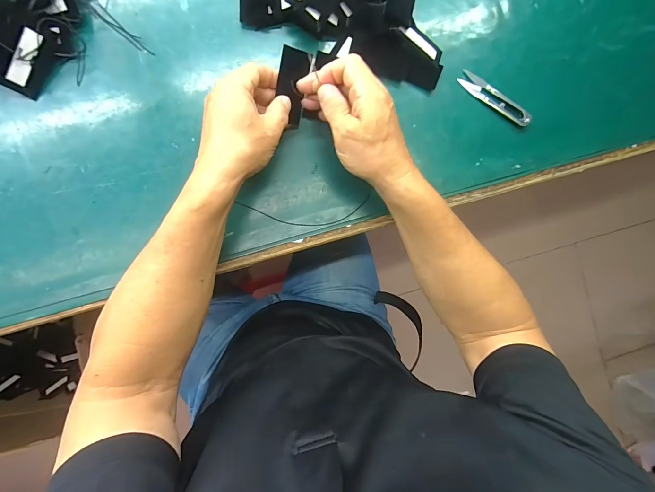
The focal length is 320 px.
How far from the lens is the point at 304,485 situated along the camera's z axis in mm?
198

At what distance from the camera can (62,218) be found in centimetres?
34.3

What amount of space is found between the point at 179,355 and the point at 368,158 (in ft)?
0.840

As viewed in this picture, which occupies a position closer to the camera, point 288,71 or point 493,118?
point 288,71

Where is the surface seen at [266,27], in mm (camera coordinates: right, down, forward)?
(-71, -255, 370)

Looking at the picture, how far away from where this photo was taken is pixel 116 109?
34.9 cm

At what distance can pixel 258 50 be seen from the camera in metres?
0.374

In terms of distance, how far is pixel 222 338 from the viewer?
53.0 centimetres

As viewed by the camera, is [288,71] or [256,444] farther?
[288,71]

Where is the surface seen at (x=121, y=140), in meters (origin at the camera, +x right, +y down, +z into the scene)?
(-0.226, -0.116, 0.349)

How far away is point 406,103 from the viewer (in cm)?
39.8

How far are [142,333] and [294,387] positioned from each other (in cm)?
14.0

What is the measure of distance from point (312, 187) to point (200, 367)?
0.355m

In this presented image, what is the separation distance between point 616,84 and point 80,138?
68.2 cm

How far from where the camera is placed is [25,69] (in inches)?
12.88

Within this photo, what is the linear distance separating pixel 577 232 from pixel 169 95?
1.890 m

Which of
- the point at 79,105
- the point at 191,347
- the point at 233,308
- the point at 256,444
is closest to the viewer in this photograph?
the point at 256,444

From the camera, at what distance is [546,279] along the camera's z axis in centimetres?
133.7

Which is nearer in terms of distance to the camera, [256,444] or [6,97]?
[256,444]

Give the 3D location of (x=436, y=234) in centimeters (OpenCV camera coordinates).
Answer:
(10.8, -1.1, 31.5)

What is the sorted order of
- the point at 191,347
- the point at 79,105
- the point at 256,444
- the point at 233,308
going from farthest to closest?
the point at 233,308, the point at 79,105, the point at 191,347, the point at 256,444

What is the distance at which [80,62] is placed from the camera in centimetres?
34.6
